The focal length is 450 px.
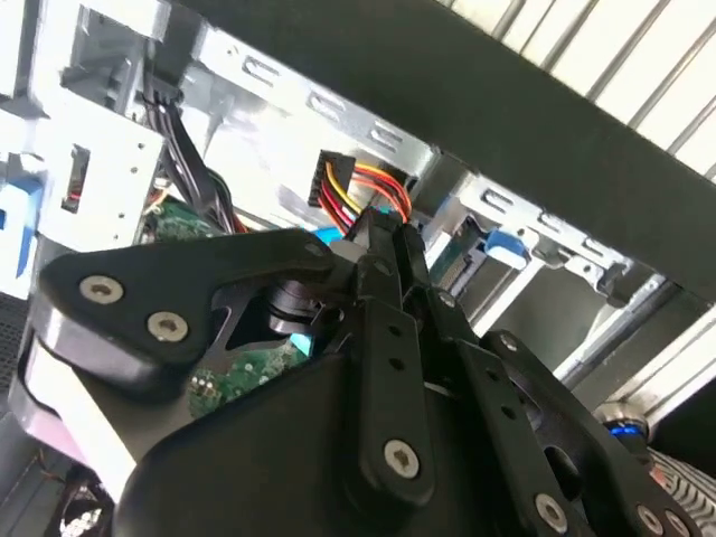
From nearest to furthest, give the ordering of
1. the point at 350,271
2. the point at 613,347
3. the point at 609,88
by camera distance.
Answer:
1. the point at 350,271
2. the point at 613,347
3. the point at 609,88

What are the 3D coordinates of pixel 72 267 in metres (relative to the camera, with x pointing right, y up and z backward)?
(-0.046, 0.000, -0.071)

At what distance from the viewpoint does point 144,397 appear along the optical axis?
0.218 ft

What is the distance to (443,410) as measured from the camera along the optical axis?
0.087 metres

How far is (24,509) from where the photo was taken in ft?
1.094

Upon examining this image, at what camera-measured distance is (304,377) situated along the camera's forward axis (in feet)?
0.259

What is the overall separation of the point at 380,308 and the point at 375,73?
77mm

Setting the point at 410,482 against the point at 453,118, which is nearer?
the point at 410,482

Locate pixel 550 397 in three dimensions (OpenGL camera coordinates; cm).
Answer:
(4.6, -3.1, -10.4)

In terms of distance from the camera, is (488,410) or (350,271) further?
(350,271)

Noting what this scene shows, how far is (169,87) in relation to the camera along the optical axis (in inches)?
5.49

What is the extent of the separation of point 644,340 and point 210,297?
184mm

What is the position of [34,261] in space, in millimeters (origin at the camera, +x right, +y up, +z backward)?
(-132, 2, -180)

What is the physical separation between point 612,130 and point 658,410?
17.37 inches

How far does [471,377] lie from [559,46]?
28.3 centimetres

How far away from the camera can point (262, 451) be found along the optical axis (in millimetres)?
63

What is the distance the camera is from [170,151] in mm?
202

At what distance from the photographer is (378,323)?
91 mm

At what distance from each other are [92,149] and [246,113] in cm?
16.6

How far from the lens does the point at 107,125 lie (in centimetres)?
15.2

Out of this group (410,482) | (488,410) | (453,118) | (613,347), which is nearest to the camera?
(410,482)

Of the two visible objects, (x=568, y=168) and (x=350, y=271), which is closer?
(x=350, y=271)

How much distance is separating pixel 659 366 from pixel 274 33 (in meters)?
0.474
